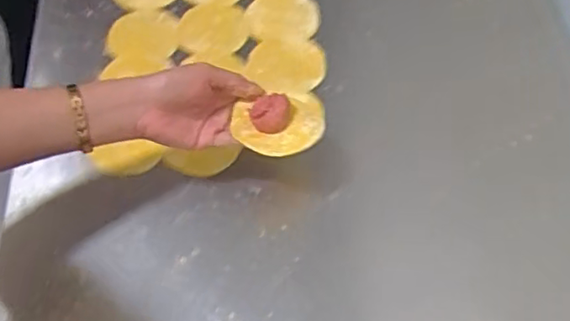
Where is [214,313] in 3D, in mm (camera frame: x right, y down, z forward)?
(-62, 135, 543)

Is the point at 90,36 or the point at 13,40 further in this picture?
the point at 13,40

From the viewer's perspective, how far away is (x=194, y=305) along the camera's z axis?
54.9 centimetres

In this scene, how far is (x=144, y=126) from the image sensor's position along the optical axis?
0.523 metres

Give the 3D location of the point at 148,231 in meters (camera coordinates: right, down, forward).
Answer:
(-0.129, 0.067, 0.581)

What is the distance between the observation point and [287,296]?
0.550 meters

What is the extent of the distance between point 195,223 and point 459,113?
0.309 m

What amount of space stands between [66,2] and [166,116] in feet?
1.012

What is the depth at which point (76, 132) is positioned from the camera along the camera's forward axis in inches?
19.40

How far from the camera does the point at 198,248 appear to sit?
1.883ft

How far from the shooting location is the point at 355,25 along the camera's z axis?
28.63 inches

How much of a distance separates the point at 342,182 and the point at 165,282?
0.654 ft

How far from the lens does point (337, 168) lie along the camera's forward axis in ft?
2.058

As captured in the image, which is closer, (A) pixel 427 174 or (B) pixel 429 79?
(A) pixel 427 174

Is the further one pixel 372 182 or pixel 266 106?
pixel 372 182

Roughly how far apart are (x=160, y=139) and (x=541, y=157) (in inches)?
15.26

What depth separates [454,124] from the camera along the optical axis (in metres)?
0.674

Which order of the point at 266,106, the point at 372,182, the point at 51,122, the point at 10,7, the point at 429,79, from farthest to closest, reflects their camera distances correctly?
the point at 10,7
the point at 429,79
the point at 372,182
the point at 266,106
the point at 51,122

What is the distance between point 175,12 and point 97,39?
0.099m

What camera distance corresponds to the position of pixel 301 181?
2.017 ft

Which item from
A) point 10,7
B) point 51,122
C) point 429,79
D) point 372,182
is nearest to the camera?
point 51,122

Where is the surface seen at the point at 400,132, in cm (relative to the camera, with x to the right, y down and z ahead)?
(12.2, -3.0, 66.3)

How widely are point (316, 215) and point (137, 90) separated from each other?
0.672 feet
